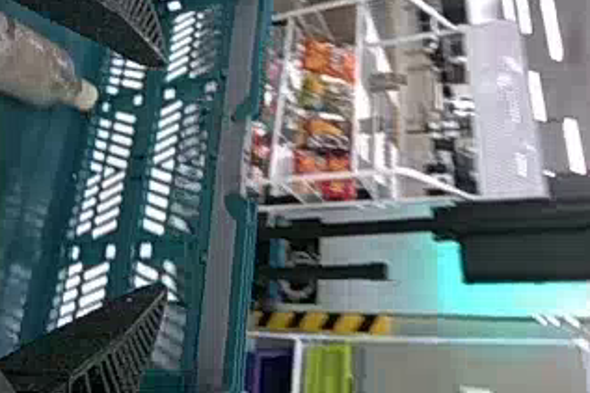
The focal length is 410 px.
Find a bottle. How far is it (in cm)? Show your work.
Pixel: (36, 62)
Endpoints: (13, 96), (48, 39)
Size in the image = √((48 - 13)² + (96 - 39)²) = 67 px
Actual size ≈ 6.5 cm
Depth = focal length × actual size / size in the image = 410 × 6.5 / 67 = 39.8 cm
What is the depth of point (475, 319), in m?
1.864
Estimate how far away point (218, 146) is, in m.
0.396
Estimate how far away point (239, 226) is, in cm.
36.4
